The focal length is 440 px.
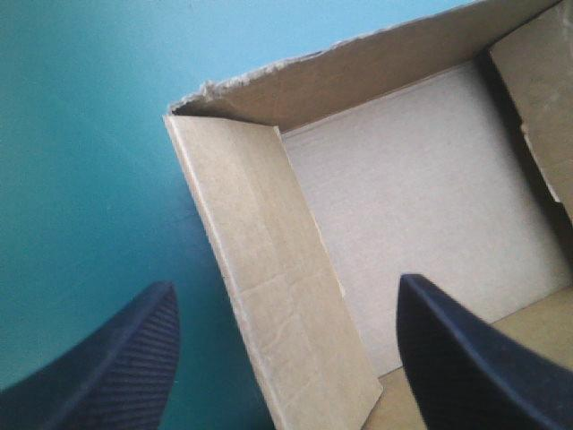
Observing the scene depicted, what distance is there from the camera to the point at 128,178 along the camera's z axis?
0.30 m

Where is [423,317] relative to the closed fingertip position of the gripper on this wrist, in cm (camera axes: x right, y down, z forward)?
(3.0, -0.4, -2.0)

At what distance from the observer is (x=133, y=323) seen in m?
0.09

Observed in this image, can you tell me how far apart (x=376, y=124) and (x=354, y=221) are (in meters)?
0.07

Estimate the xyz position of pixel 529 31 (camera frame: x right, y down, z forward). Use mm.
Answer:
(151, -99, 274)

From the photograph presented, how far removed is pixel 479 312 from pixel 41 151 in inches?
12.29

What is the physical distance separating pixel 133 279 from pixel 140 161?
78mm

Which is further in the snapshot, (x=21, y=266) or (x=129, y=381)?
(x=21, y=266)

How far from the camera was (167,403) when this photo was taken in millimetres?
280

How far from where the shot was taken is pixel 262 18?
1.052ft

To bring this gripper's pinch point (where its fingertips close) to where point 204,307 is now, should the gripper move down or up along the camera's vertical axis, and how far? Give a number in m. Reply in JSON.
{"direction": "down", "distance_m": 0.043}

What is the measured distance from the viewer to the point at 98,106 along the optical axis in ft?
0.99

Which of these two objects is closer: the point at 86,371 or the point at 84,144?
the point at 86,371

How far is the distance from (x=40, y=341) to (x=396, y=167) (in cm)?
25.9

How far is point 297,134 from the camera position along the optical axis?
312 millimetres

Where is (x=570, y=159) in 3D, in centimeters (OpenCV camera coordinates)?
(17.7, -2.0, 27.5)

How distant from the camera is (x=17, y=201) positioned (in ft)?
0.95

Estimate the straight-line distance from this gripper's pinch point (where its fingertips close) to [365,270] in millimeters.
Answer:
190

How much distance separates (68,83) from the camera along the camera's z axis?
304 millimetres

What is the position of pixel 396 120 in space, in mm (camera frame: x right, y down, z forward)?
(81, -52, 318)

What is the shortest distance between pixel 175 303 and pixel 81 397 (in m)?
0.05

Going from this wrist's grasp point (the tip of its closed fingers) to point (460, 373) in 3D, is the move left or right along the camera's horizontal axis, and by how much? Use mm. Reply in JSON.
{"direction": "right", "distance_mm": 31}

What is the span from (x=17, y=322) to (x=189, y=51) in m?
0.21

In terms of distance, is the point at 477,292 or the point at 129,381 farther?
the point at 477,292

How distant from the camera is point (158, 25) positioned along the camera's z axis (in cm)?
31.4
